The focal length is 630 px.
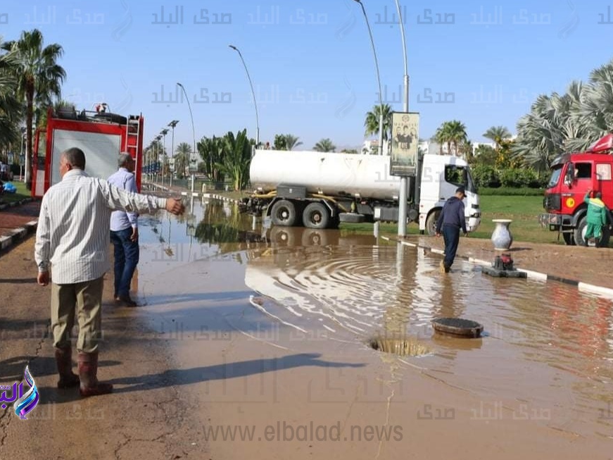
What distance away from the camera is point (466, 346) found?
279 inches

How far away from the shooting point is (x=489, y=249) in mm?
18313

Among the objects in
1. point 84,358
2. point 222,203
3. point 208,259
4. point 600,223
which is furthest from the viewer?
point 222,203

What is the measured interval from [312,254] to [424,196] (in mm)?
8938

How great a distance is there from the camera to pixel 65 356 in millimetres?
4983

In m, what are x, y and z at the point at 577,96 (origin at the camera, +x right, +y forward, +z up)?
(15.97, 37.47, 7.84)

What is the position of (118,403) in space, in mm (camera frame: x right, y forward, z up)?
(-1440, 4835, -1327)

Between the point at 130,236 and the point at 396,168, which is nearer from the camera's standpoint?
the point at 130,236

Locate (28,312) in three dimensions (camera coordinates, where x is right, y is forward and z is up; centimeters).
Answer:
(-342, 775, -101)

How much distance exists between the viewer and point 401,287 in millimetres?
11115

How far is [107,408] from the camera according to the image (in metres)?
4.70

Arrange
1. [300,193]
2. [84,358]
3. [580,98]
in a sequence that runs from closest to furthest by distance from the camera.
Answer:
1. [84,358]
2. [300,193]
3. [580,98]

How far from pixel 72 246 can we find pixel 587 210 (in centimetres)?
1825

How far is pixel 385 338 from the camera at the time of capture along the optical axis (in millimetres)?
7250

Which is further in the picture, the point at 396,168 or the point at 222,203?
the point at 222,203

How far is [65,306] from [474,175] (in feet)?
172

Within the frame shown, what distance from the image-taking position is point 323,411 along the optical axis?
483cm

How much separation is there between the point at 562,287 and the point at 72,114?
12.4 m

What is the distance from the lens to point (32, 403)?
463 cm

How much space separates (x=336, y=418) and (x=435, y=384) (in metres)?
1.30

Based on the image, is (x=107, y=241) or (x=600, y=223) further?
(x=600, y=223)

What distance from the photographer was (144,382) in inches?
211

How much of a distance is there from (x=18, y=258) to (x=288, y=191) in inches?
541
